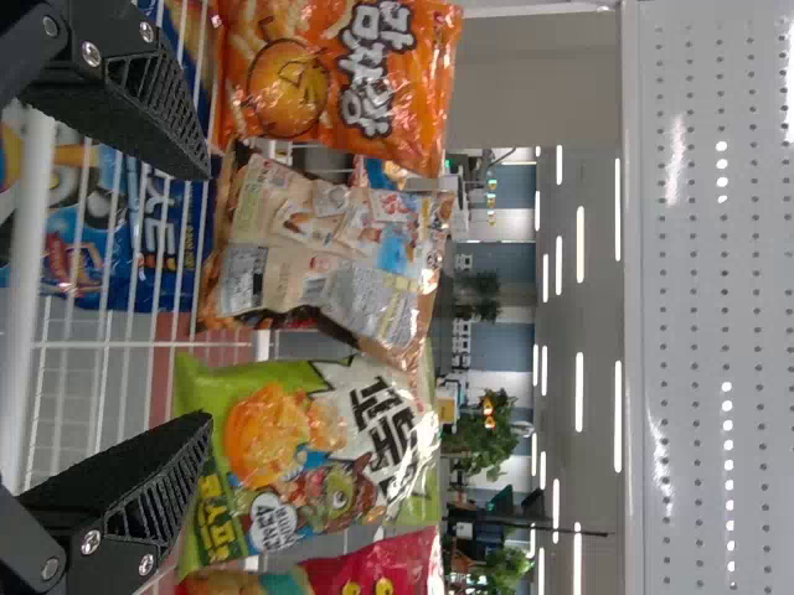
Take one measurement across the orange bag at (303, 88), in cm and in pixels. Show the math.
Real size: about 20.7 cm
Edges: (220, 88), (452, 88)
Apparent size = 452 - 220 = 232 px
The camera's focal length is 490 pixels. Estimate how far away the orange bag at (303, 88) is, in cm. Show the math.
Distance from the camera = focal length * real size / apparent size = 490 * 20.7 / 232 = 43.7 cm
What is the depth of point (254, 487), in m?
0.351
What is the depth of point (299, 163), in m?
1.090
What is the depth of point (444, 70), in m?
0.449
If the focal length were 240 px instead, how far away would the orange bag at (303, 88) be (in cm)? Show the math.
Distance from the camera = focal length * real size / apparent size = 240 * 20.7 / 232 = 21.4 cm
